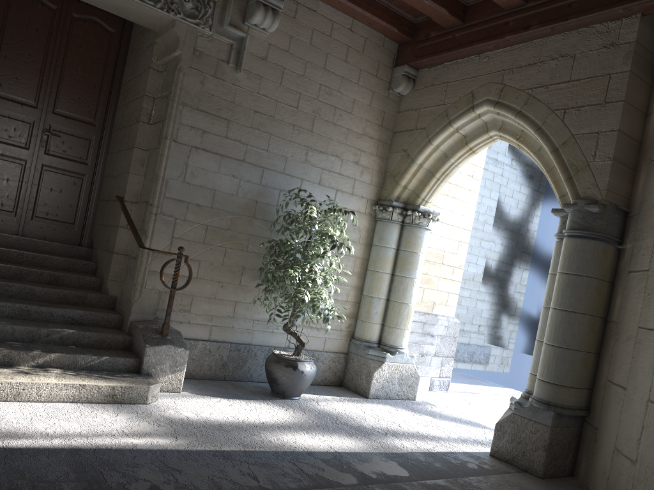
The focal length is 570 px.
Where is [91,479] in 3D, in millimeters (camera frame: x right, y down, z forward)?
(-947, 838, 2276)

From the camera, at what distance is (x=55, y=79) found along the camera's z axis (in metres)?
4.63

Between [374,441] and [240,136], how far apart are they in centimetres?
244

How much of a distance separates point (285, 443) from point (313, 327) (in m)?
1.79

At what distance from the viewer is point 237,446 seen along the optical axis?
300 centimetres

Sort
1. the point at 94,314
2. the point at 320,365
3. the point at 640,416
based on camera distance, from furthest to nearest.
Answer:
the point at 320,365 → the point at 94,314 → the point at 640,416

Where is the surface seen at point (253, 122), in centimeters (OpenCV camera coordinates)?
(-57, -116, 439)

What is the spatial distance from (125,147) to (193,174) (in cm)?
74

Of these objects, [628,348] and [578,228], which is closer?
[628,348]

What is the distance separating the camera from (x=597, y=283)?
3536 mm

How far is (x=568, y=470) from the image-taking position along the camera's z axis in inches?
144

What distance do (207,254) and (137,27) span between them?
2.12 m

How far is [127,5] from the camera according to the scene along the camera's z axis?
12.7 feet

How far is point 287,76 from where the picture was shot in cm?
451

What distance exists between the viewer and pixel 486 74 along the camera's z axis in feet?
14.5

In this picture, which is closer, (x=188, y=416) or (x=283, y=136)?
(x=188, y=416)

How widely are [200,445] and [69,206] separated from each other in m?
2.84

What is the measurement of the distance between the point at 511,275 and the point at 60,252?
447cm

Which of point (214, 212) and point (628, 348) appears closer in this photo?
point (628, 348)

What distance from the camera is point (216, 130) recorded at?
422cm

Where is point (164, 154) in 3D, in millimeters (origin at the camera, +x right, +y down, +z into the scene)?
(-1157, -831, 4028)

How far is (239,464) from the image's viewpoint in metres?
2.75

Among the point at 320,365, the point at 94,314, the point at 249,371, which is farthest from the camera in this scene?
the point at 320,365
